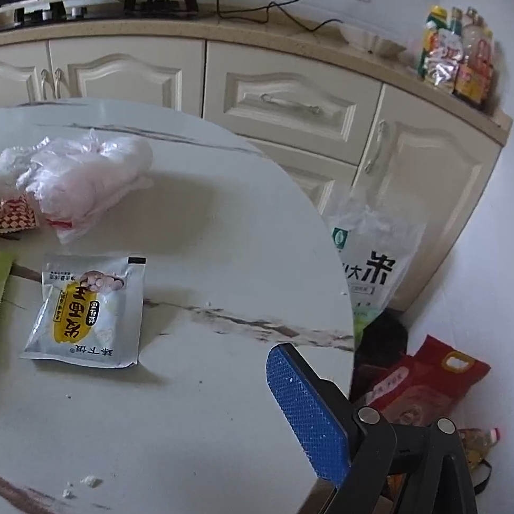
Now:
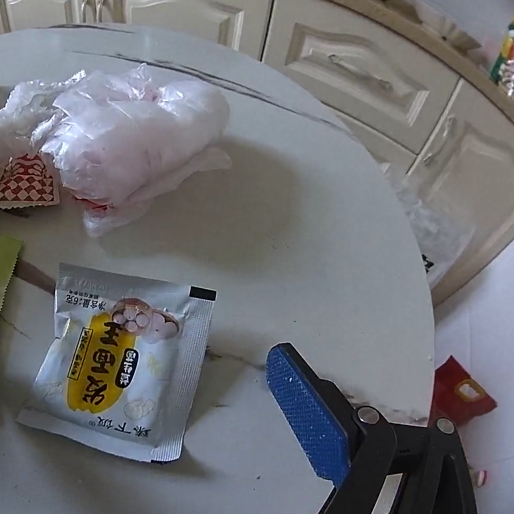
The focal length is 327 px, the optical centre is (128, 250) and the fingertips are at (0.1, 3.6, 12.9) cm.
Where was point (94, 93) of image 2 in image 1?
[57, 151]
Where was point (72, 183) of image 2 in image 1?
[47, 208]
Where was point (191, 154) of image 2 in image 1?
[125, 182]
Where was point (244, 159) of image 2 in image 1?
[169, 185]
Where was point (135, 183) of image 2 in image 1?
[88, 203]
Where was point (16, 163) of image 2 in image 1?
[6, 205]
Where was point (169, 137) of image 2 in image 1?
[107, 172]
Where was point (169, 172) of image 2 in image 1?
[111, 193]
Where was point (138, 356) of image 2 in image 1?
[99, 304]
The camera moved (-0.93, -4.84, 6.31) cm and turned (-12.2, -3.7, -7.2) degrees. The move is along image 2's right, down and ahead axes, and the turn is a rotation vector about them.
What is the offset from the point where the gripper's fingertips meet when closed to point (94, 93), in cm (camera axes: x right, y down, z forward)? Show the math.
Match in image 1: (57, 151)
Lens distortion: too large to triangulate
Depth: about 15.2 cm
Right of the camera: about -1.7 cm
Down from the camera: about -8.0 cm
Offset = (right, down, depth) - fingertips = (-1.7, -8.0, 15.2) - (0.1, 3.6, 12.9) = (-1.8, -11.6, 2.3) cm
Is that point where the fingertips would close? no
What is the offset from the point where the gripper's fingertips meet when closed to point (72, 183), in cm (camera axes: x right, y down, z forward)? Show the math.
Match in image 1: (47, 208)
Lens distortion: small
With the camera's turn undone = (47, 208) rotated by (12.2, 3.7, 7.2) degrees = (76, 126)
Disparity in y = 126 - 183 = -57 px
Pixels from centre = 126 - 250 = -124 px
Depth = (focal length * move down - pixels from centre * move ahead) / disparity = (327 * (-4.84) - (-124) * 6.31) / (-57) = (-1582.68 - (-782.44)) / (-57) = -800.24 / (-57) = 14.0 cm
Right of the camera: about -2.5 cm
Down from the camera: about -3.0 cm
Offset = (right, down, depth) - fingertips = (-2.5, -3.0, 14.0) - (0.1, 3.6, 12.9) = (-2.6, -6.6, 1.1) cm
Is that point where the fingertips would close? no
